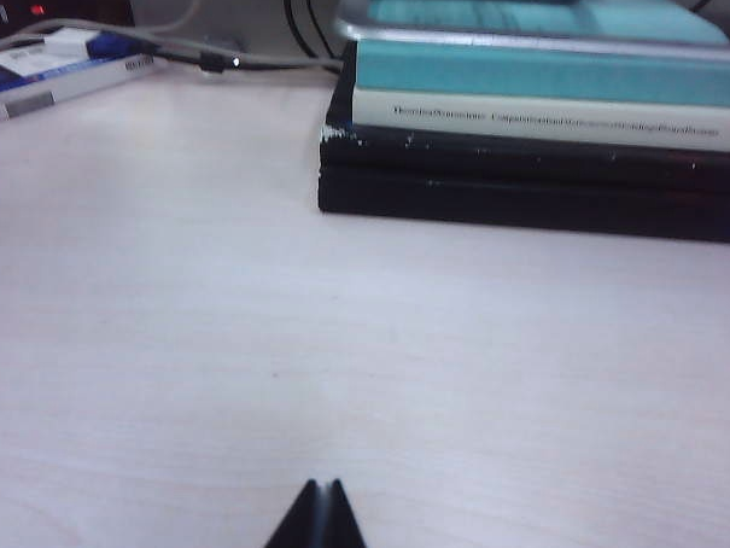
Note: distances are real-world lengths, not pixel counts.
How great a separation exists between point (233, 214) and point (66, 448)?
179 millimetres

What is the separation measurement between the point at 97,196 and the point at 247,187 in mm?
99

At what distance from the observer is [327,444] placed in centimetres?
23.1

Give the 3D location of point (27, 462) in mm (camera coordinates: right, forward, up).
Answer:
(-134, 221, -75)

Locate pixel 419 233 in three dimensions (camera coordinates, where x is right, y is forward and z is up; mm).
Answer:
(35, 354, 26)

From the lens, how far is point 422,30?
0.346m

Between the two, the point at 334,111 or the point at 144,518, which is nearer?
the point at 144,518

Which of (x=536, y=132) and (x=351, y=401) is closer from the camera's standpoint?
(x=351, y=401)

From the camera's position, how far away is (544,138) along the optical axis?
1.158 ft

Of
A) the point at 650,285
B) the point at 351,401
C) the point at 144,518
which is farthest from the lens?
the point at 650,285

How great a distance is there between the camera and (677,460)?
231 mm

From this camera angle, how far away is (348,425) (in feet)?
0.785

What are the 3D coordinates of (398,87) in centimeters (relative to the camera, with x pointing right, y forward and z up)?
(2.2, 34.9, 11.9)

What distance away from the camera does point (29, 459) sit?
0.729 feet

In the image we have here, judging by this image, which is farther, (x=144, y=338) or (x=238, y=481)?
(x=144, y=338)

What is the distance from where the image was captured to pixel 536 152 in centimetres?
34.4

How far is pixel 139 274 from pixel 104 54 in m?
0.305

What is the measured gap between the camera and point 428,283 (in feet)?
1.036

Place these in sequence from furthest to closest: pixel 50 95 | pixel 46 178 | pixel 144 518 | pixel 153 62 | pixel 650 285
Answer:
pixel 153 62 → pixel 50 95 → pixel 46 178 → pixel 650 285 → pixel 144 518

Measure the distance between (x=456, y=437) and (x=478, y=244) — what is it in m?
0.145

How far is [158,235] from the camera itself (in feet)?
1.119

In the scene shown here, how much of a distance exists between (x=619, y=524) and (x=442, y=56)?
269mm

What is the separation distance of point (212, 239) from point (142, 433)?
14.0 cm
